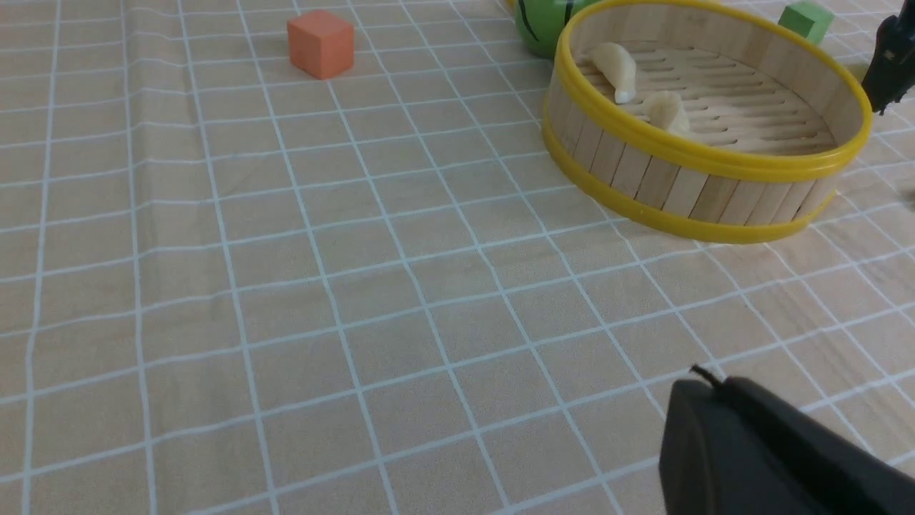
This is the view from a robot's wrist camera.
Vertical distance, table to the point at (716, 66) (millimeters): 28
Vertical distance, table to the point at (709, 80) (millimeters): 27
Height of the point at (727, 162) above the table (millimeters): 60
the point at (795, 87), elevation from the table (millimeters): 31
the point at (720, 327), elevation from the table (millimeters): 0
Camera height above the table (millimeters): 280
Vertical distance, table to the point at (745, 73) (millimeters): 27
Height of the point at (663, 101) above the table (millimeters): 45
